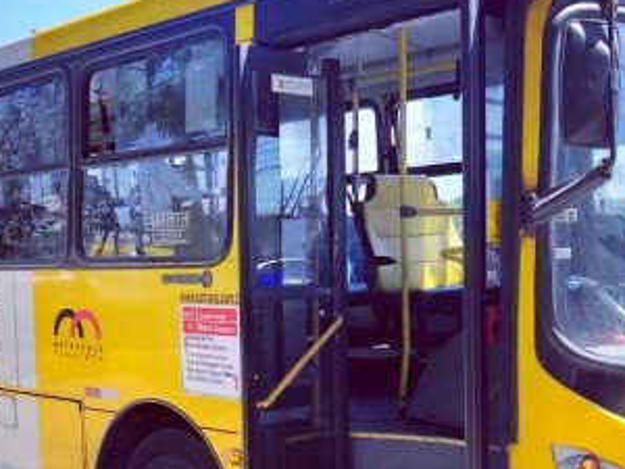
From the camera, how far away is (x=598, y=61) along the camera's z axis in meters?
3.53

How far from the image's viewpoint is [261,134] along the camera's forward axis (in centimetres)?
476

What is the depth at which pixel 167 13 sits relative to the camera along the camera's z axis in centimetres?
526

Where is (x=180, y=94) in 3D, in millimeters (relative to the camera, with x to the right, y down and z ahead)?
(-630, -660, 5147)

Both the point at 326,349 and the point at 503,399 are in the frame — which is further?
the point at 326,349

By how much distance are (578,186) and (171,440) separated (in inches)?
101

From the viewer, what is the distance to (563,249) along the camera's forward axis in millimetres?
3699

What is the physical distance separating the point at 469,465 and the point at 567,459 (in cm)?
38

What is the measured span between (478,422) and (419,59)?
3.02 metres

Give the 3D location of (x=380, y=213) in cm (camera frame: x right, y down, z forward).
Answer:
(42, -13, 670)

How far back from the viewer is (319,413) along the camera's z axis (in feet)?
16.1

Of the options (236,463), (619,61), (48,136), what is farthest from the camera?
(48,136)

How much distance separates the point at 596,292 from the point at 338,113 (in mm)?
1718

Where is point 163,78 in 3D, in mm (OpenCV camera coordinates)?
(-724, -753, 5254)

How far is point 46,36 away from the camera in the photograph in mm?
5968

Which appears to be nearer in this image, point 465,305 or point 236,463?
point 465,305

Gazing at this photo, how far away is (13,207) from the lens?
623 centimetres

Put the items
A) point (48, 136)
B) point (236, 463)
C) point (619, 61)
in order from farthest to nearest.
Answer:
point (48, 136) → point (236, 463) → point (619, 61)

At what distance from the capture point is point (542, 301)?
12.1 feet

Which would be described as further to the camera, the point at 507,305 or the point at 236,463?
the point at 236,463

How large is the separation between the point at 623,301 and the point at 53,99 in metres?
3.46

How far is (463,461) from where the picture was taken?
4369mm

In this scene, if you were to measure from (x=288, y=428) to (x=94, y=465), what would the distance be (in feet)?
4.37
